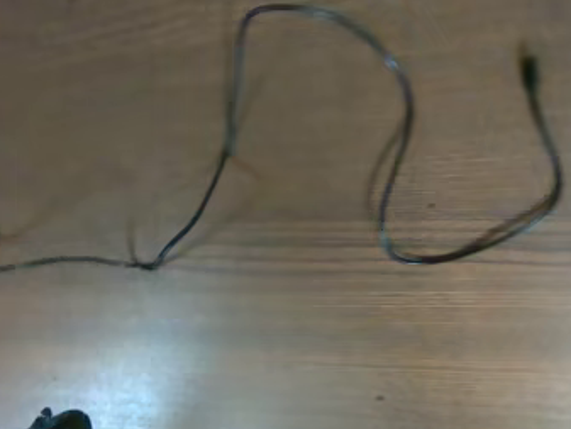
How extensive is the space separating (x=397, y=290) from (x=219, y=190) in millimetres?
146

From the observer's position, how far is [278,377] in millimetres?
415

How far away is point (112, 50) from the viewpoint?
1.391 ft

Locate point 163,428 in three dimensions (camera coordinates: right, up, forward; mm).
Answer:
(-100, -179, 469)

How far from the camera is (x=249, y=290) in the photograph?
0.412m

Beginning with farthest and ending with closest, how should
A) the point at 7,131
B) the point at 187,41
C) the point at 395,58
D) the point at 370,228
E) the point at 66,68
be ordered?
the point at 7,131 > the point at 66,68 > the point at 187,41 > the point at 370,228 > the point at 395,58

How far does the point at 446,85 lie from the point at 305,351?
0.691 feet

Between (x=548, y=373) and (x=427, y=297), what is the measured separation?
0.092 metres

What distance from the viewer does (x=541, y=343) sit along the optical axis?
1.090 feet

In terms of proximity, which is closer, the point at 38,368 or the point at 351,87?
the point at 351,87

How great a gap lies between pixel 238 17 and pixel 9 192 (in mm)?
250

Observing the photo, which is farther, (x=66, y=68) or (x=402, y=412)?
(x=66, y=68)

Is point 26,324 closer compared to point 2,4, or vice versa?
point 2,4

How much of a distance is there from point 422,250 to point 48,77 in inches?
12.32

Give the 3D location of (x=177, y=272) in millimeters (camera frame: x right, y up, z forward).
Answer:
(-81, -45, 435)

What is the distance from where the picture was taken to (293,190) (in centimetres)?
38.4

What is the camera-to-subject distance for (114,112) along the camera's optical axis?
1.419ft

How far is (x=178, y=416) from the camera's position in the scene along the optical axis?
460 mm

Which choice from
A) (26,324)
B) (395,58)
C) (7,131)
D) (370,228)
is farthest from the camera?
(26,324)

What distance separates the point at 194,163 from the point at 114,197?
0.253 ft

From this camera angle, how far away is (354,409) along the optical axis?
394 millimetres

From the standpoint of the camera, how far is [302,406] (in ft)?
1.350

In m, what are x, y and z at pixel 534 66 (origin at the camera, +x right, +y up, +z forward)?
(0.146, 0.087, 0.309)
